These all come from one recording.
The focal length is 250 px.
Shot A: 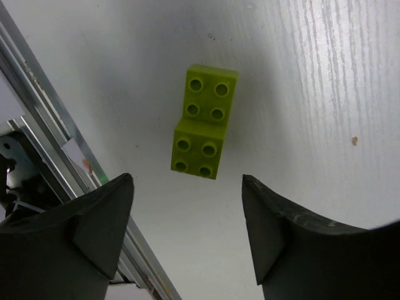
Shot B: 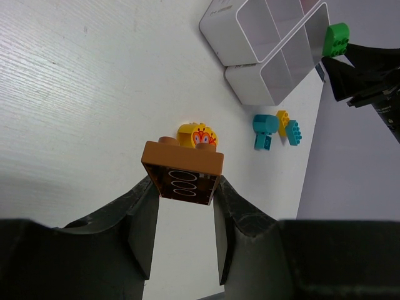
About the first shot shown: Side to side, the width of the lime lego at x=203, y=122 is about 3.0 cm.
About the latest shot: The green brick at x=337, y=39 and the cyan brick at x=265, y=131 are 20.5 cm apart.
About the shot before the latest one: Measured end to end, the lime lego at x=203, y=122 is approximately 7.0 cm.
